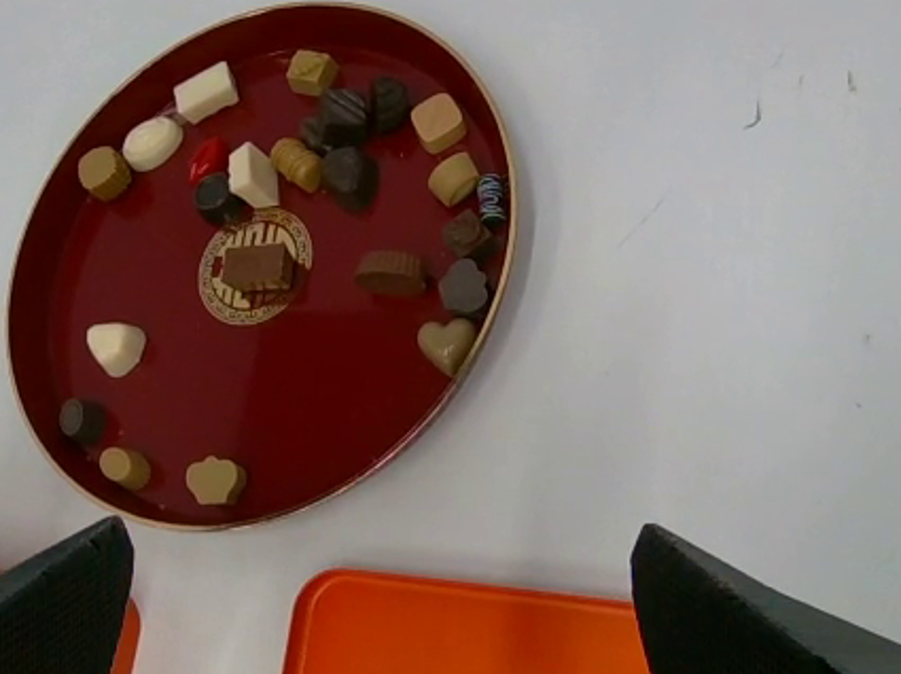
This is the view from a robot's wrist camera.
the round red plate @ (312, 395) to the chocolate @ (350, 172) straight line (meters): 0.117
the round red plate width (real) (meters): 0.295
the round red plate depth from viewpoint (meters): 0.420
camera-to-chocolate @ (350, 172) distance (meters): 0.428
